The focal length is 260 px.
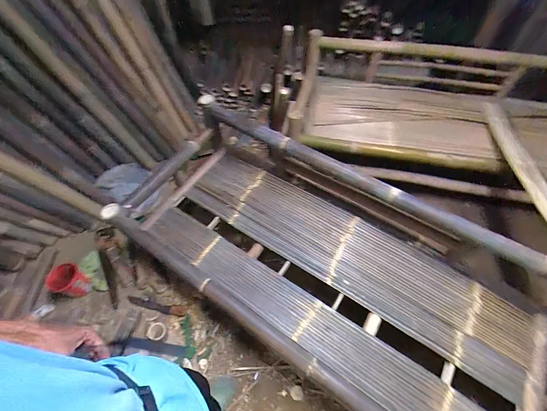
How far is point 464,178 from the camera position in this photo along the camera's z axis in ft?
4.980

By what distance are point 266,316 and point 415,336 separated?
544 mm

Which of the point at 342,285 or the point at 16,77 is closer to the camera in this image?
the point at 342,285

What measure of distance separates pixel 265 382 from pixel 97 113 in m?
1.673

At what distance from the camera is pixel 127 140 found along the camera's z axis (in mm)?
1647

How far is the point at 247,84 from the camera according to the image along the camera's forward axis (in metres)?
1.954

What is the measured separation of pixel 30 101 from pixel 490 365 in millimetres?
2212

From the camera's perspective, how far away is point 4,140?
120.3 centimetres

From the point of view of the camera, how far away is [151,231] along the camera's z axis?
1.206 meters

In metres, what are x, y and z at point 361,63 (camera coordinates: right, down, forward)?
(0.674, -1.077, 1.964)

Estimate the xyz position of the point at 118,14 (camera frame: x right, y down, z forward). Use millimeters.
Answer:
(-819, -1010, 1361)

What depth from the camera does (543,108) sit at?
1534 mm

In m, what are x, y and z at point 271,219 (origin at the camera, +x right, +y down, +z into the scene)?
(-0.010, 0.064, 1.207)

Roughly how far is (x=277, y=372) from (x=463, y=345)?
2.442 ft

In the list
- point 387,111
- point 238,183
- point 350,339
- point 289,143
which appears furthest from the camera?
point 387,111

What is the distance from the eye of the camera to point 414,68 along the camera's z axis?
5.649 feet

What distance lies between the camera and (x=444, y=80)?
5.798 ft

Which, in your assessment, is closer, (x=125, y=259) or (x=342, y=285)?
(x=342, y=285)

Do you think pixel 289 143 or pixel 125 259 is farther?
pixel 125 259

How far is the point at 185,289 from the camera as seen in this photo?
1.336m

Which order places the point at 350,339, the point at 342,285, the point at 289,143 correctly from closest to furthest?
the point at 350,339 < the point at 342,285 < the point at 289,143

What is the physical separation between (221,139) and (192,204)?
41.3cm

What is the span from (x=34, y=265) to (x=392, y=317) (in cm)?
179.7
